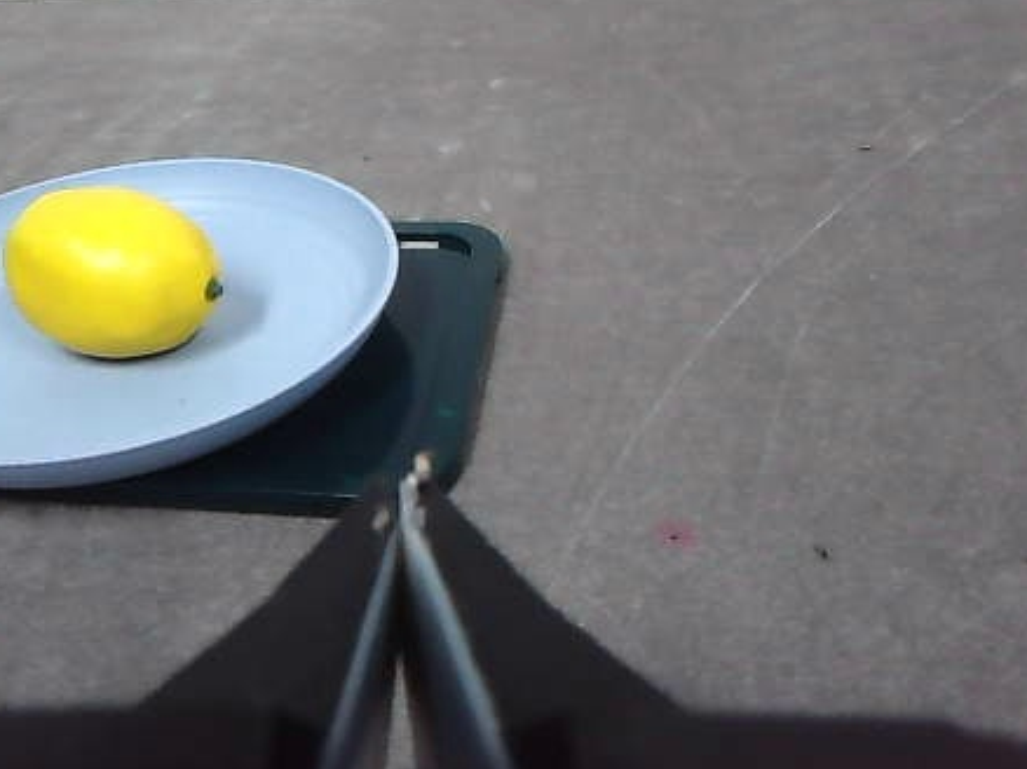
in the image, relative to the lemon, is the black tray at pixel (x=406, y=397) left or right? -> right
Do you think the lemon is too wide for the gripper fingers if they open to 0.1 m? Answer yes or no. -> No.
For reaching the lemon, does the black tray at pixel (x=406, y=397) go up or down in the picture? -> up
